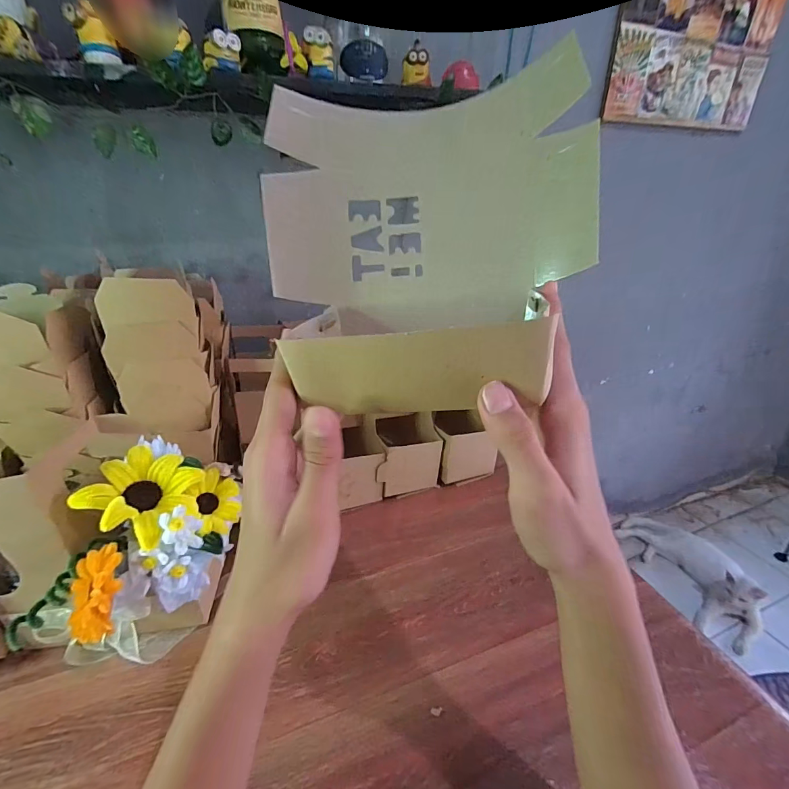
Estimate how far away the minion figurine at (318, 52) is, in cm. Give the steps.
Endpoints: (315, 25), (321, 78)
Actual span ≈ 7.9 cm
Span in pixels = √((321 − 315)² + (78 − 25)²) = 53 px
Focal length ≈ 380 px
Distance = focal length × actual span / span in pixels = 380 × 7.9 / 53 = 56.6 cm
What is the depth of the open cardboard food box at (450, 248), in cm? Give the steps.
Endpoints: (543, 56), (543, 403)
Actual span ≈ 20.8 cm
Span in pixels = 403 − 56 = 347 px
Distance = focal length × actual span / span in pixels = 380 × 20.8 / 347 = 22.8 cm
